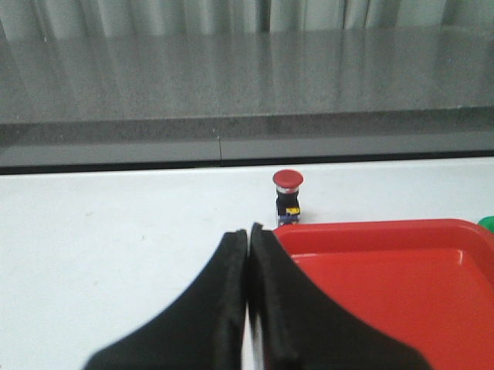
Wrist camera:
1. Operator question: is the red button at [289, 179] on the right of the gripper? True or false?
True.
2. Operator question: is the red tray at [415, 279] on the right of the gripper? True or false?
True.
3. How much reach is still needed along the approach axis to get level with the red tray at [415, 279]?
It's 25.6 cm.
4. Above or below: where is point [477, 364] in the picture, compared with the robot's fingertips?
Point [477, 364] appears below the robot's fingertips in the picture.
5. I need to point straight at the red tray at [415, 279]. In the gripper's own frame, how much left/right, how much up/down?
In gripper coordinates, pointing the fingers straight at the red tray at [415, 279] calls for a shift of 19.0 cm to the right and 19.1 cm down.
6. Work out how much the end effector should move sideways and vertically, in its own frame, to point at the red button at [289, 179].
It's 5.7 cm to the right and 10.6 cm down.
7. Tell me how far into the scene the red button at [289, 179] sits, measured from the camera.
47.6 cm from the camera.
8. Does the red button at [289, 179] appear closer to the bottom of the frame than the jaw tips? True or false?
False.
